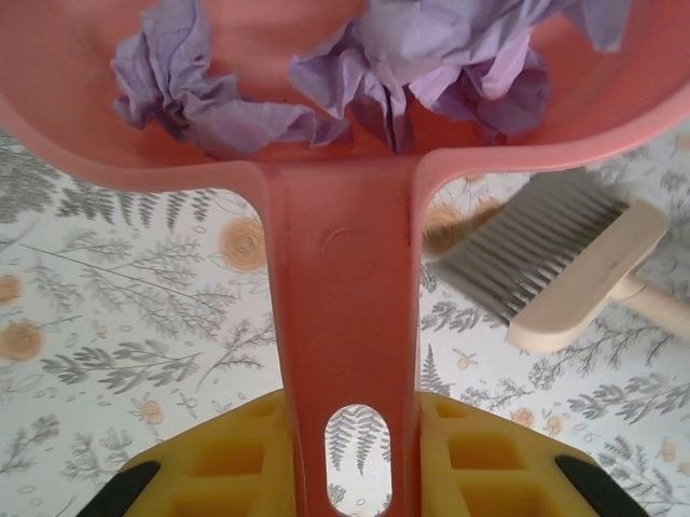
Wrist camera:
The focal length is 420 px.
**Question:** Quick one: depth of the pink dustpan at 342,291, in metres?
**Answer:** 0.069 metres

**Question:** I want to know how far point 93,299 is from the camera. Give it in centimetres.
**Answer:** 30.5 centimetres

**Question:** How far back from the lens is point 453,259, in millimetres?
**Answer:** 312 millimetres

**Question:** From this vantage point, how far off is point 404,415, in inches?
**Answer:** 2.9 inches

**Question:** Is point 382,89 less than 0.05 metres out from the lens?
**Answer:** no

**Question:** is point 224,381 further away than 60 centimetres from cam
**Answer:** no

